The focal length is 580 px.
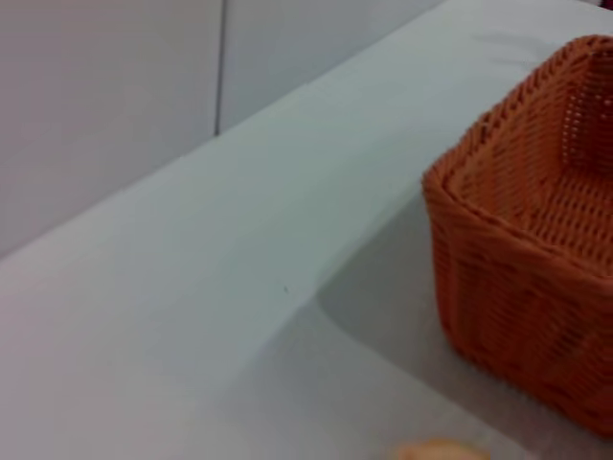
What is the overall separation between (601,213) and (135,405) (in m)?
0.442

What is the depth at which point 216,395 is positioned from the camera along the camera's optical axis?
1.244 feet

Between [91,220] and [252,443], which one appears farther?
[91,220]

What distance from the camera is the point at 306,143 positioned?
608 millimetres

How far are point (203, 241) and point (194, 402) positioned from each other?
0.152 m

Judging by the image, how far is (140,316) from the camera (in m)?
0.421

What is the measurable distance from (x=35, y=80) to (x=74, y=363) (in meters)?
0.195

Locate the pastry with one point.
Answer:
(441, 451)

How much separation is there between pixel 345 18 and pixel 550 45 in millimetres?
330

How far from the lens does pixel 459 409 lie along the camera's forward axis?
0.390 metres

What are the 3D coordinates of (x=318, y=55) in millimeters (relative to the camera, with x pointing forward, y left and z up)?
(677, -21, 205)

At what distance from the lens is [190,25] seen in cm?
49.7

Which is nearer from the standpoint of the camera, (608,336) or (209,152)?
(608,336)

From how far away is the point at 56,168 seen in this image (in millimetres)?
453

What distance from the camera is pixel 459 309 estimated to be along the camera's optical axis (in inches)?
15.41

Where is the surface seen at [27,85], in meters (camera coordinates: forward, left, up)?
(0.401, 0.186, 0.100)

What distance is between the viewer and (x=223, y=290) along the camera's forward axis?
447 mm
